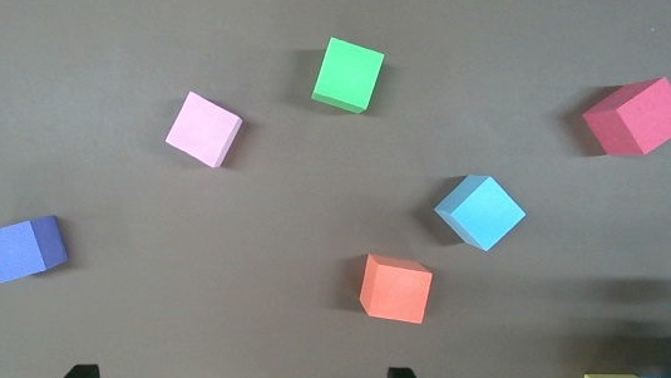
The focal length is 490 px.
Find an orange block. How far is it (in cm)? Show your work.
Location: (396, 284)
Edge pixels: (362, 283), (426, 295)
Span in pixels = √((426 - 362)² + (295 - 283)²) = 65 px
Actual span ≈ 7.4 cm
Depth = focal length × actual span / span in pixels = 490 × 7.4 / 65 = 55.8 cm
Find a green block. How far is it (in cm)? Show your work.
Location: (351, 67)
Edge pixels: (338, 106), (357, 45)
Span in pixels = √((357 - 338)² + (106 - 45)²) = 64 px
Actual span ≈ 6.7 cm
Depth = focal length × actual span / span in pixels = 490 × 6.7 / 64 = 51.3 cm
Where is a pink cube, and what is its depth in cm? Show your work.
Location: (203, 129)
Edge pixels: (176, 117), (230, 144)
Span in pixels = √((230 - 176)² + (144 - 117)²) = 60 px
Actual span ≈ 6.6 cm
Depth = focal length × actual span / span in pixels = 490 × 6.6 / 60 = 53.9 cm
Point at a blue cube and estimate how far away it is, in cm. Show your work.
Location: (479, 211)
Edge pixels: (457, 188), (504, 235)
Span in pixels = √((504 - 457)² + (235 - 188)²) = 66 px
Actual span ≈ 7.4 cm
Depth = focal length × actual span / span in pixels = 490 × 7.4 / 66 = 54.9 cm
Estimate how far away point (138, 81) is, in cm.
58.6
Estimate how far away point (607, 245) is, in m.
0.60
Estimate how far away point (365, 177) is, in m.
0.59
